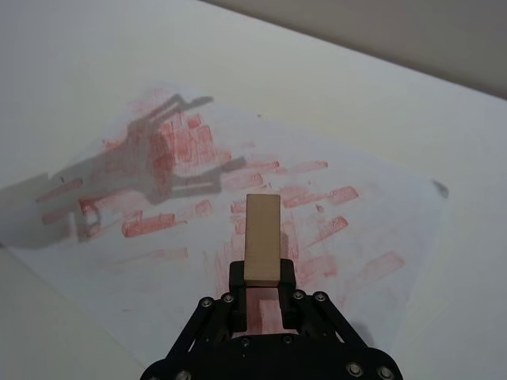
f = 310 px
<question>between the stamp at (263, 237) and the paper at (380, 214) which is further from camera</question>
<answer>The paper lies farther out.</answer>
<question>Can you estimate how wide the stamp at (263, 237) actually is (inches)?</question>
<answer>Looks like 0.7 in.</answer>
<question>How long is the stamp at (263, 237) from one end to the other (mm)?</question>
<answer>49 mm, roughly.</answer>
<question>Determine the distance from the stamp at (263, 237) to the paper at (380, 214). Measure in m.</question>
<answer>Around 0.100 m.</answer>
